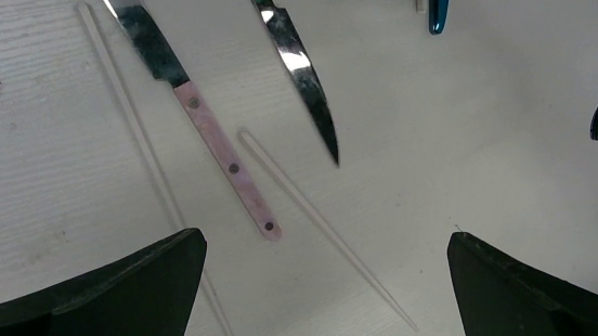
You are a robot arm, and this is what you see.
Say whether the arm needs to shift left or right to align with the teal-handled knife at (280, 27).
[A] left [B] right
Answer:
A
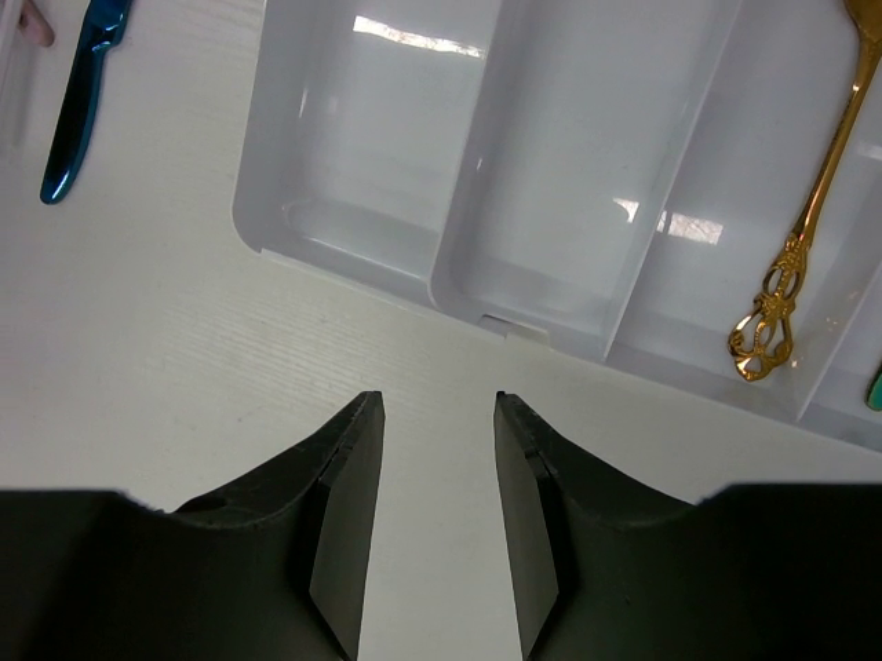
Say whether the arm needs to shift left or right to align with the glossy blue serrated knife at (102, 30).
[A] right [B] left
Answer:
B
